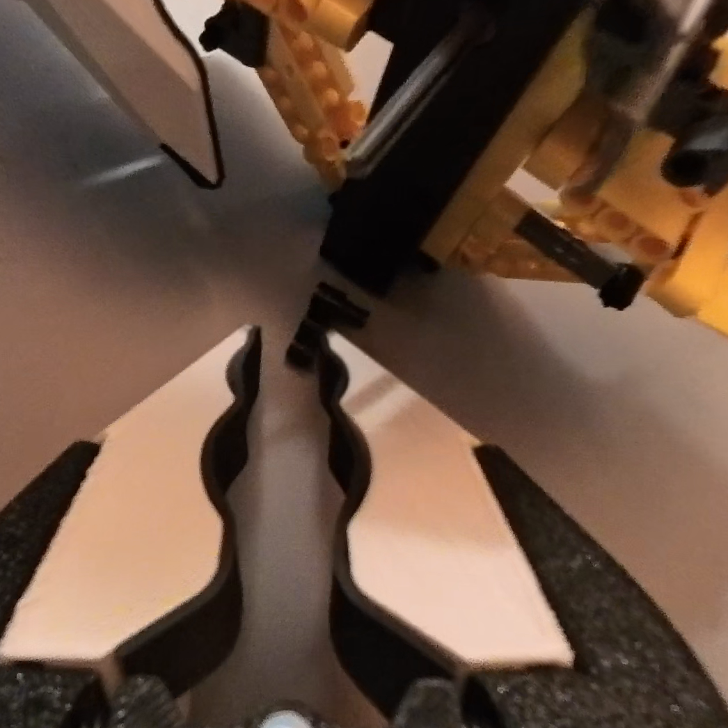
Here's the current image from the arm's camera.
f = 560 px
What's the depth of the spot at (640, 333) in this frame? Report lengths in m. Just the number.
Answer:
0.194
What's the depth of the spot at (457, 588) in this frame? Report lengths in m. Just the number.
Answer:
0.072
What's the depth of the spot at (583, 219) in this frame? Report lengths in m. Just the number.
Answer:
0.114
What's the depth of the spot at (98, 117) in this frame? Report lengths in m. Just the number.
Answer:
0.170
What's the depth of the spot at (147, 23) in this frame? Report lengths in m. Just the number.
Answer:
0.105
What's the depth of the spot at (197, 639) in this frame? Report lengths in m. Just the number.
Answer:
0.065
